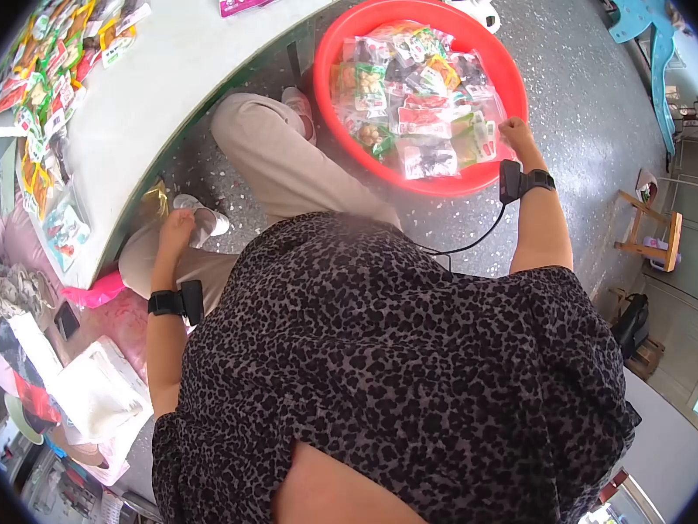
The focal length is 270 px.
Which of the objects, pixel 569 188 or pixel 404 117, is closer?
pixel 404 117

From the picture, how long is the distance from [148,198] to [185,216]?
1.569 ft

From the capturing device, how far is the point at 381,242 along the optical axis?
0.209m

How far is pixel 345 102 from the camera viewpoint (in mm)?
601

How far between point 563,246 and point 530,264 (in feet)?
0.198

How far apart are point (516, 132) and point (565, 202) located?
83.5cm

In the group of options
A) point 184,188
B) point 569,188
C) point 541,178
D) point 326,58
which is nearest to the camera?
point 541,178

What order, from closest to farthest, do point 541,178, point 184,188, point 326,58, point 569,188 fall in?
1. point 541,178
2. point 326,58
3. point 184,188
4. point 569,188

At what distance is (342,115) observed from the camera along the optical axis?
59.6 centimetres

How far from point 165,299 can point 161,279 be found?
0.030 m

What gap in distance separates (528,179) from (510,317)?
32.6 centimetres

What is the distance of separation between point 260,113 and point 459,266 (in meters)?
0.815

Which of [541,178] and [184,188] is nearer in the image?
[541,178]

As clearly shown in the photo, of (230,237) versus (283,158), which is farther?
(230,237)

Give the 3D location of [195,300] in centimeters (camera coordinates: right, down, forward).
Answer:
(-23.7, 5.9, 36.2)

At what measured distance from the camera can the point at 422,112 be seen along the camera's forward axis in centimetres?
60.6

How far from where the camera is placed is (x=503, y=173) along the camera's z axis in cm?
35.4

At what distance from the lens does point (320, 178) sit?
37.9cm

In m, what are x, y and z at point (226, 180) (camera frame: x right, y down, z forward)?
(-0.385, -0.254, 0.746)

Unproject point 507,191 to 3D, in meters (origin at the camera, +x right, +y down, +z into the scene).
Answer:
(0.240, -0.107, 0.343)

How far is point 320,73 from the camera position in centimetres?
52.5

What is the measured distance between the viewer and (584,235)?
0.933m

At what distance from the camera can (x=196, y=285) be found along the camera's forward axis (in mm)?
365
